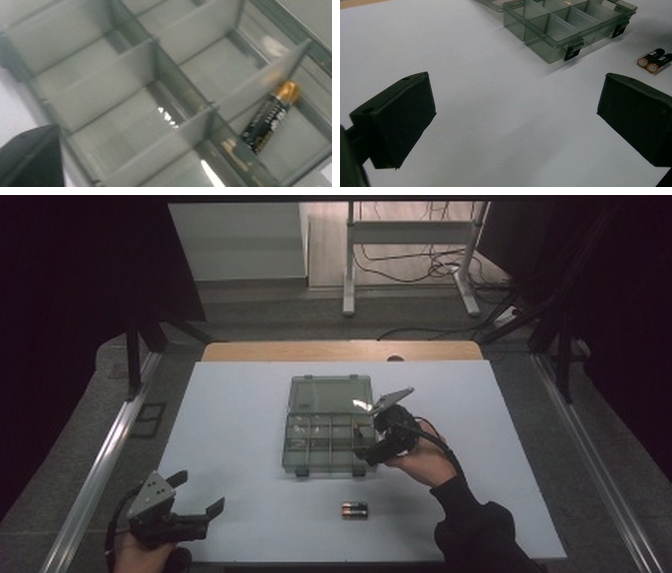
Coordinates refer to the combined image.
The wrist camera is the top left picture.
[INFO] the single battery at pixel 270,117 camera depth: 18 cm.
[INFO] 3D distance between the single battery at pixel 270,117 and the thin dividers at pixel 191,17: 7 cm.
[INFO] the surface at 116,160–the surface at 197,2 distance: 12 cm.
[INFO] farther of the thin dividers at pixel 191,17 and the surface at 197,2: The surface at 197,2.
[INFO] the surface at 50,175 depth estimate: 8 cm.
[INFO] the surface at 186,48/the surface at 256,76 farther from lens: The surface at 186,48.
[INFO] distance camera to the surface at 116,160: 18 cm.
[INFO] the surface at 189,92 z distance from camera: 17 cm.
